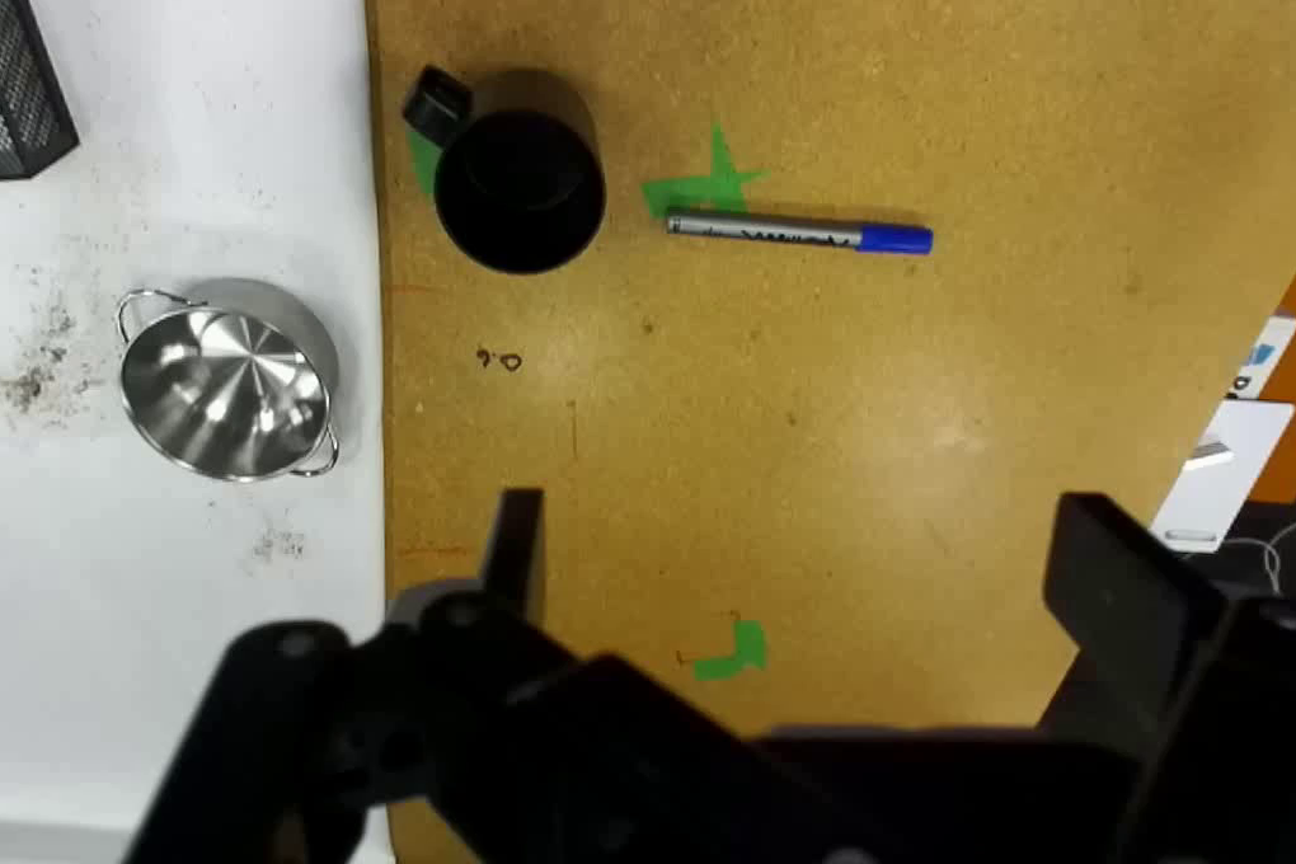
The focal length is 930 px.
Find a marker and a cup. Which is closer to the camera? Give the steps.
Marker: pixel (868, 236), depth ~ 57.9 cm
Cup: pixel (519, 192), depth ~ 52.1 cm
Depths: 52.1 < 57.9
Answer: cup
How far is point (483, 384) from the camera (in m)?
0.640
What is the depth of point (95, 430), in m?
0.629
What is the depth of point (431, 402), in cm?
64.5
